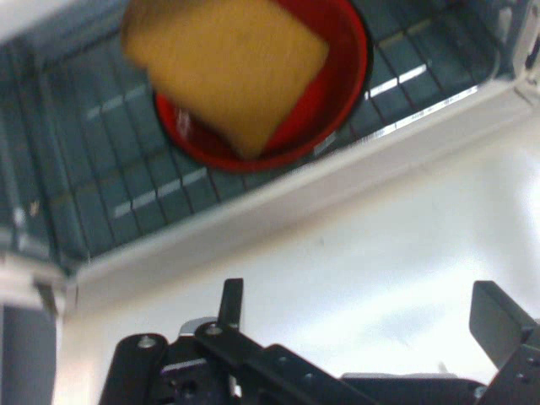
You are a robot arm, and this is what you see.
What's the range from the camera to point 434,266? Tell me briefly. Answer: Looking through the camera, point 434,266 is about 39.4 cm away.
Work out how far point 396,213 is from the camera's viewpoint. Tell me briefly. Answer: Judging by eye, point 396,213 is 41.1 cm from the camera.
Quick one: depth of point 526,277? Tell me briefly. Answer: The camera is separated from point 526,277 by 37.6 cm.
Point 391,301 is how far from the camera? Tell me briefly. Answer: Looking through the camera, point 391,301 is about 39.6 cm away.
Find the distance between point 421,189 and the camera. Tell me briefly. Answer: The camera sees point 421,189 at a depth of 41.1 cm.
